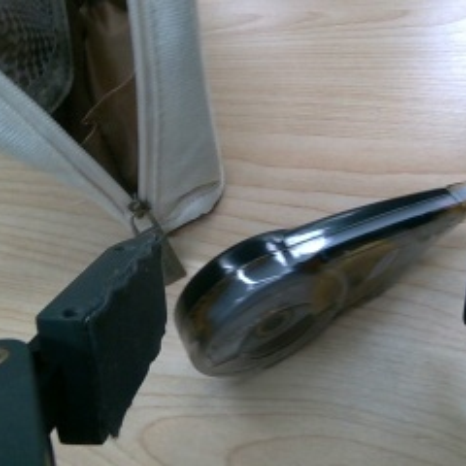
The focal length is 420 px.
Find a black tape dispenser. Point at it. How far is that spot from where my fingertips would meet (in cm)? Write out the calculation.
Where the fingertips would meet: at (314, 257), depth ≈ 11.2 cm
Black tape dispenser: at (307, 282), depth ≈ 10.8 cm
Forward = object depth - fingertip depth = 10.8 - 11.2 = -0.4 cm
Right of the fingertips ≈ -0.2 cm
Down from the fingertips ≈ 0.6 cm
Total distance = √(forward² + right² + down²) = √((-0.4)² + (-0.2)² + 0.6²) = 0.7 cm
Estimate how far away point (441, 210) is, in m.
0.126
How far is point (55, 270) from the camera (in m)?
0.173
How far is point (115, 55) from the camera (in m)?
0.246
